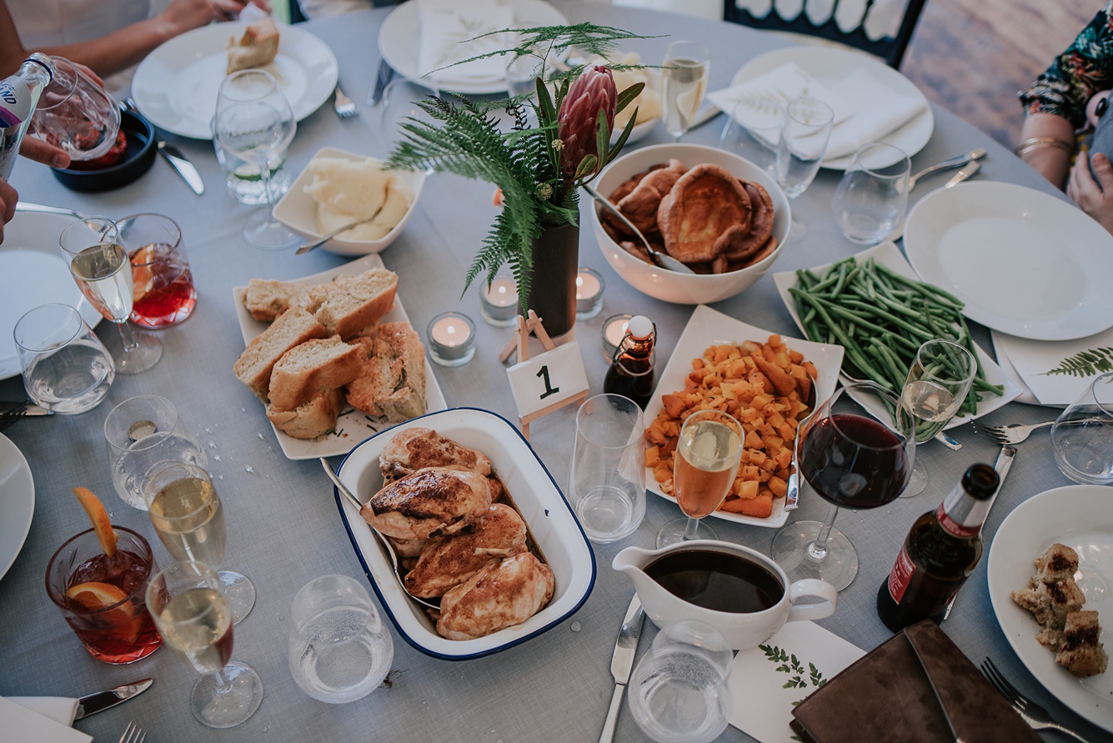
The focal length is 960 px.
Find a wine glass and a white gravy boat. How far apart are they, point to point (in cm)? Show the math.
Wine glass: at (844, 480), depth ~ 87.7 cm
White gravy boat: at (718, 620), depth ~ 81.9 cm
Gap in the image plane ~ 16.8 cm
Depth gap = 87.7 - 81.9 = 5.8 cm
Total distance = sqrt(gap in the image plane**2 + depth gap**2) = sqrt(16.8**2 + 5.8**2) = 17.8 cm
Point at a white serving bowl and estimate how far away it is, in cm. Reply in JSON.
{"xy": [527, 501], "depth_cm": 94.9}
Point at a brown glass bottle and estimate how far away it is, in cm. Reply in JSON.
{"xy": [940, 554], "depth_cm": 82.8}
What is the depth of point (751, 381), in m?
1.057
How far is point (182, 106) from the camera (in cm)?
140.3
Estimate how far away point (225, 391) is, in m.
1.111
